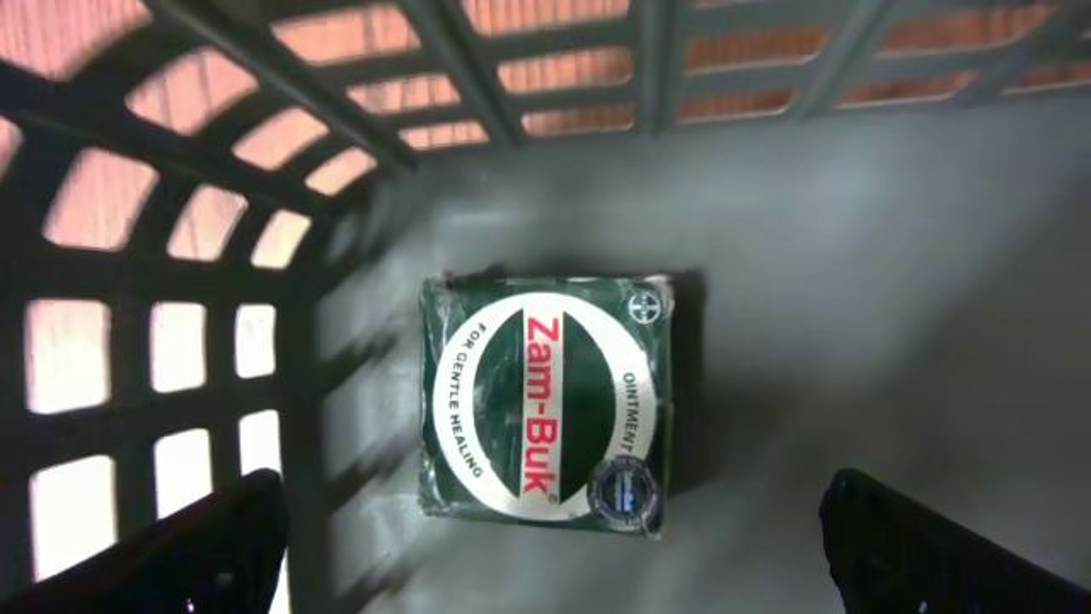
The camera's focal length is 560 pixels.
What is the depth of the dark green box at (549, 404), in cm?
13.8
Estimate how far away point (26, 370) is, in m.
0.095
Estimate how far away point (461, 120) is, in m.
0.129
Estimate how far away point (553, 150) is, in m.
0.145
